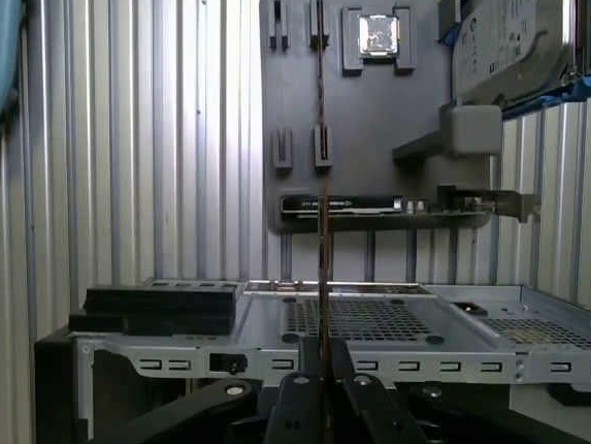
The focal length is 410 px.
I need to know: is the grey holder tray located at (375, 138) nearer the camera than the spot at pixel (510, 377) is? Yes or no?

No

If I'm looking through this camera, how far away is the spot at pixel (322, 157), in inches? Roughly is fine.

14

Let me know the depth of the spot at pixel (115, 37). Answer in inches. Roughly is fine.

14

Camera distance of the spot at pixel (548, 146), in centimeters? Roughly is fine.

38

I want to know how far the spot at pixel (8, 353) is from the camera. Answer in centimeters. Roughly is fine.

38

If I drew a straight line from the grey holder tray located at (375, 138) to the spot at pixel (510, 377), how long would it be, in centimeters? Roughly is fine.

22

